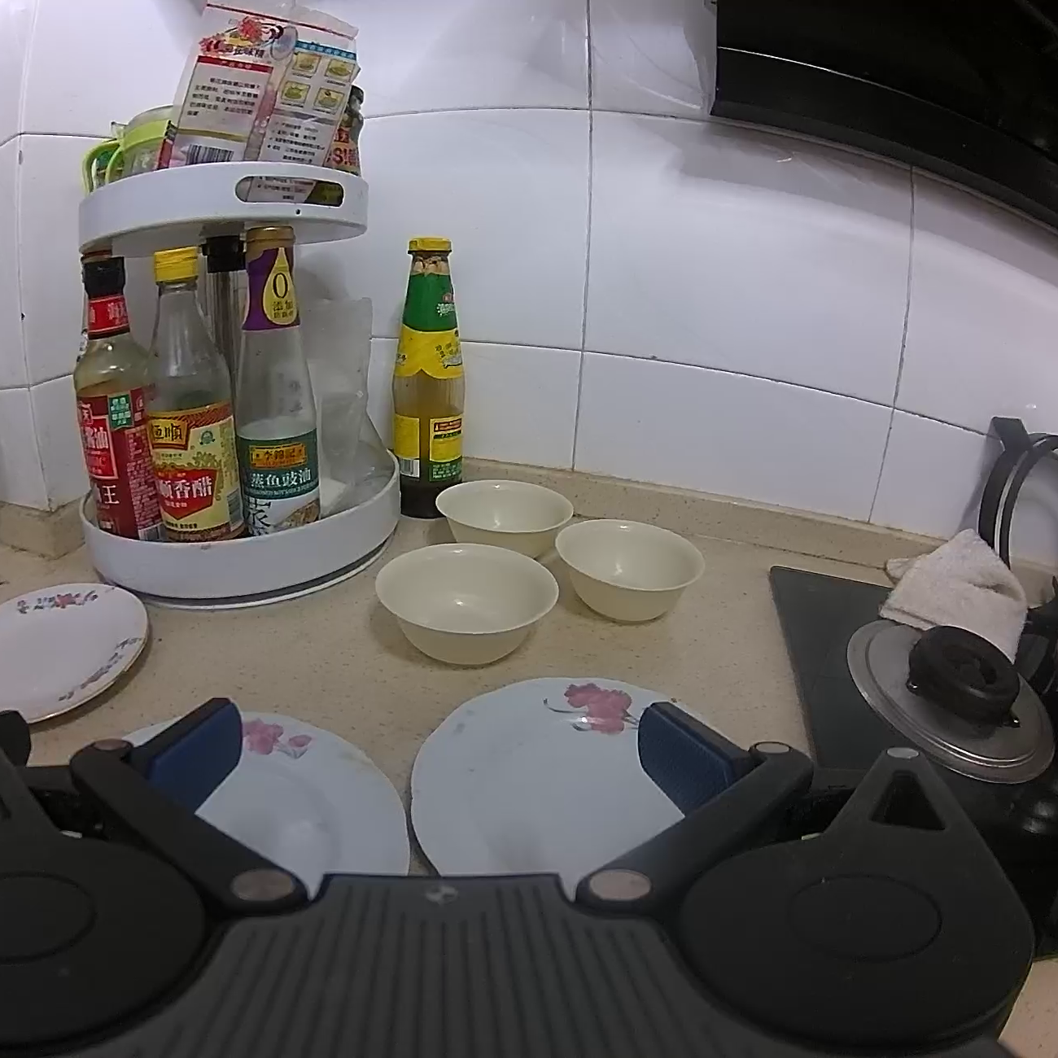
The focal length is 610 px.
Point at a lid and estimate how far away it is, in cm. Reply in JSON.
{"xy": [947, 684], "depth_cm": 30.0}
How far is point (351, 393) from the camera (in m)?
0.489
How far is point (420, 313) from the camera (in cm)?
51.6
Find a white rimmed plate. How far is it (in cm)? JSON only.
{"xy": [40, 652], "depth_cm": 36.7}
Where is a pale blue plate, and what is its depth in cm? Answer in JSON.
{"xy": [312, 798], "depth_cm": 27.0}
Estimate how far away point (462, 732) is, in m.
0.309
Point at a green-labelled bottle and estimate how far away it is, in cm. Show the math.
Location: (430, 383)
Edges: (392, 377), (464, 378)
Apparent size = √((464 - 392)² + (378 - 377)²) = 72 px
Physical size ≈ 6.6 cm
Depth = focal length · physical size / apparent size = 610 · 6.6 / 72 = 55.9 cm
